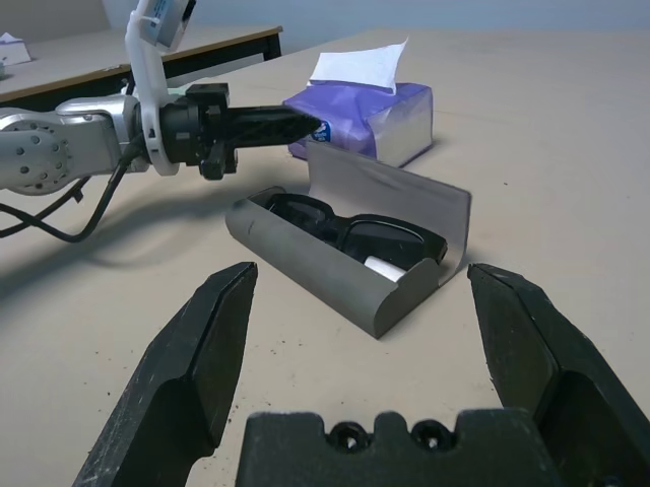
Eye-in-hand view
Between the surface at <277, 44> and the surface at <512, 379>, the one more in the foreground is the surface at <512, 379>.
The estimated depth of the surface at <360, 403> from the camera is 18.0 centimetres.
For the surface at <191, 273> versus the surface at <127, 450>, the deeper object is the surface at <191, 273>.
